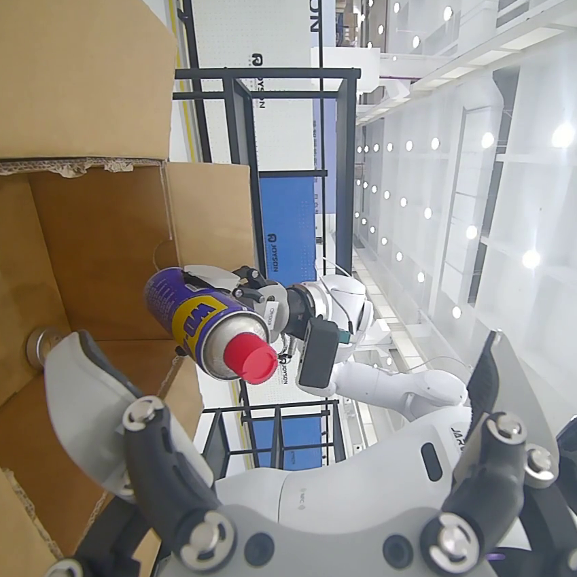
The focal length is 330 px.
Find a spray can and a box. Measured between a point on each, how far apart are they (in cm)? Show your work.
Spray can: pixel (224, 336), depth ≈ 25.3 cm
Box: pixel (52, 203), depth ≈ 35.4 cm
Gap in the image plane ≈ 27.6 cm
Depth gap = 35.4 - 25.3 = 10.1 cm
Total distance = sqrt(gap in the image plane^2 + depth gap^2) = sqrt(27.6^2 + 10.1^2) = 29.4 cm
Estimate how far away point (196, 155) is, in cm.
288.7
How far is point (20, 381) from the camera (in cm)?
33.1
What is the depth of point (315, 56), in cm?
258.0
